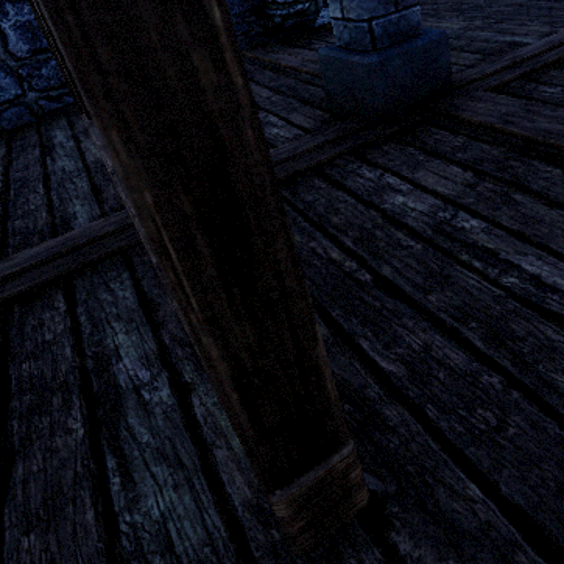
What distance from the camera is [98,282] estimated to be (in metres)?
2.01

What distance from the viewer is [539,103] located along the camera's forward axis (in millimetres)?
2302

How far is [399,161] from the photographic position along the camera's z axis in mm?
2185

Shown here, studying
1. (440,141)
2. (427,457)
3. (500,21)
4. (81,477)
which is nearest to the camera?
(427,457)

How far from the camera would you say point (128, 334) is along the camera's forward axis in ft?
5.61

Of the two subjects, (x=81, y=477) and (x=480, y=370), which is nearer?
(x=480, y=370)

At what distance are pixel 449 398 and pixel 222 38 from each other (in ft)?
3.29

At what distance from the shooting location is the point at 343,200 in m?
2.04

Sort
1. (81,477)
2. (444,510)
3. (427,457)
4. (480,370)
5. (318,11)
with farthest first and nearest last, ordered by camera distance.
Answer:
(318,11) → (81,477) → (480,370) → (427,457) → (444,510)

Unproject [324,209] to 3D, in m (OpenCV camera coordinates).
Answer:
(0.18, -0.30, 2.01)

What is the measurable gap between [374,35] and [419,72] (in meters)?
0.32

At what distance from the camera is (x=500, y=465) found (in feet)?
3.44

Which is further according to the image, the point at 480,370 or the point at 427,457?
the point at 480,370

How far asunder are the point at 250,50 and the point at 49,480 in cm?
430

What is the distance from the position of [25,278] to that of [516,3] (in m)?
4.37

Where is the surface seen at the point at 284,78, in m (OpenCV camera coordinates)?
(0.02, -1.58, 3.68)

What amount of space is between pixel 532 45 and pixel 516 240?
2.08 meters

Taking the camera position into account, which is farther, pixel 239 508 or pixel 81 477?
pixel 81 477

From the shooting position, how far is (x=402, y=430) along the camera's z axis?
46.1 inches

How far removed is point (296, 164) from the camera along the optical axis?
7.70 feet

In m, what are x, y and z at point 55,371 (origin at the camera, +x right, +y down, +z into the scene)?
(-0.68, 0.26, 1.66)

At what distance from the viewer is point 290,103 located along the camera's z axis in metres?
3.16

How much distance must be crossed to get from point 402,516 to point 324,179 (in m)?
1.50
